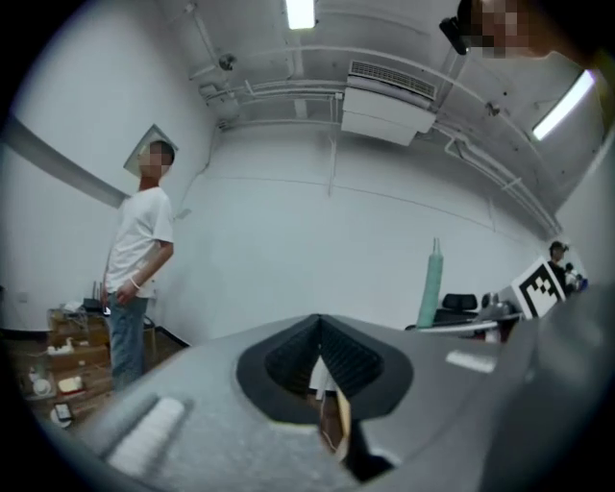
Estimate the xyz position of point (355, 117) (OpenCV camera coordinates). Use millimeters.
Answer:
(448, -1414, 1289)

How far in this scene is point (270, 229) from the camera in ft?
4.67

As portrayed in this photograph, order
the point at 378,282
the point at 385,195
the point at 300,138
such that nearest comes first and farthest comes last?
1. the point at 378,282
2. the point at 385,195
3. the point at 300,138

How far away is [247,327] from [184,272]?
3.245ft

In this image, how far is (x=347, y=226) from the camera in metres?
1.41

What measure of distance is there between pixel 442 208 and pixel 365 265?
127.4 centimetres

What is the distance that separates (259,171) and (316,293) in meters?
1.53

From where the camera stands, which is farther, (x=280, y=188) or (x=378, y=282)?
(x=280, y=188)

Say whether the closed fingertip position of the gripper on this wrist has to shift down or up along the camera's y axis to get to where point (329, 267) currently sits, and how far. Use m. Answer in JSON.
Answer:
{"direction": "down", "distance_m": 0.168}

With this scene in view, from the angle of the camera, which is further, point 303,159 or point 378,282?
point 303,159

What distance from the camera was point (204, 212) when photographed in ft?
4.91

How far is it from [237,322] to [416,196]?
237.0 cm

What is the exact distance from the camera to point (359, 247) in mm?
1353

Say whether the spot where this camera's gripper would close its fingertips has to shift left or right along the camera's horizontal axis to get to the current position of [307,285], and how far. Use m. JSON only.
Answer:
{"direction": "left", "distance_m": 0.071}

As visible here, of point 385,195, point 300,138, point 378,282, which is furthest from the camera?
point 300,138

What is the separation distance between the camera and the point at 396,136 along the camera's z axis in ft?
4.50

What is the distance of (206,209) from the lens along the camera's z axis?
1505 millimetres

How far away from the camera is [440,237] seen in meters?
1.34

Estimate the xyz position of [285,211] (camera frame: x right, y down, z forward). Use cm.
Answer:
(-30.0, -33.0, 146.2)

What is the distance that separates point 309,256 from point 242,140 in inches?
77.52

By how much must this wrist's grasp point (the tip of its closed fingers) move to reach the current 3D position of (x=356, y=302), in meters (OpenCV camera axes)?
(0.374, 0.480, 1.127)

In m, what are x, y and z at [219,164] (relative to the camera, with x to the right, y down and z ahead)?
(-1.332, -1.105, 1.664)

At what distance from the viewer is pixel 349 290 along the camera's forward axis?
126.4 cm

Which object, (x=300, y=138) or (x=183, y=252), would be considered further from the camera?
(x=300, y=138)

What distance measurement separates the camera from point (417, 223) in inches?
54.64

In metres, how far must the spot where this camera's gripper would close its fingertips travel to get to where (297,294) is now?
1.25

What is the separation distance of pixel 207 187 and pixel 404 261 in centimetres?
249.6
